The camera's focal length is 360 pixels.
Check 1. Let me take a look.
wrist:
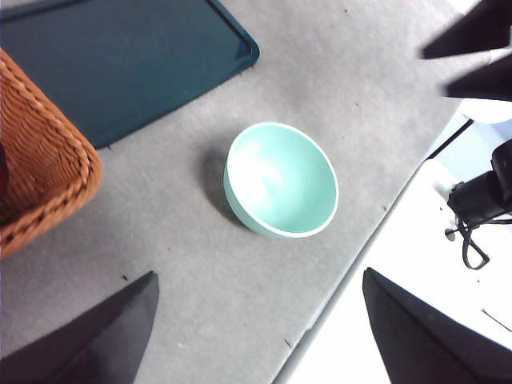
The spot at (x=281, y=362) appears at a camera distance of 33.2 cm.
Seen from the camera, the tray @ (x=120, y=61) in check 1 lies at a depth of 37.9 cm.
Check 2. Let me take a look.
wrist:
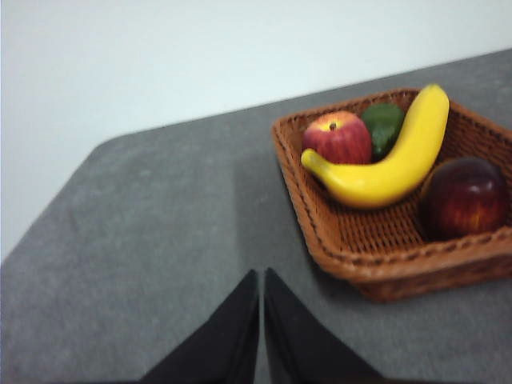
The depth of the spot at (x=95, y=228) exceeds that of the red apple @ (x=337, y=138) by 9.0 cm.
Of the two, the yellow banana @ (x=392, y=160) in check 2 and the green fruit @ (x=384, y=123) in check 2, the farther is the green fruit.
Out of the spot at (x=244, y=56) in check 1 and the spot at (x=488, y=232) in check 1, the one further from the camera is the spot at (x=488, y=232) in check 1.
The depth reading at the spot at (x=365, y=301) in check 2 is 26.4 cm.
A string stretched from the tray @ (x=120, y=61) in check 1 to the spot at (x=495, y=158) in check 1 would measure 46.0 cm.
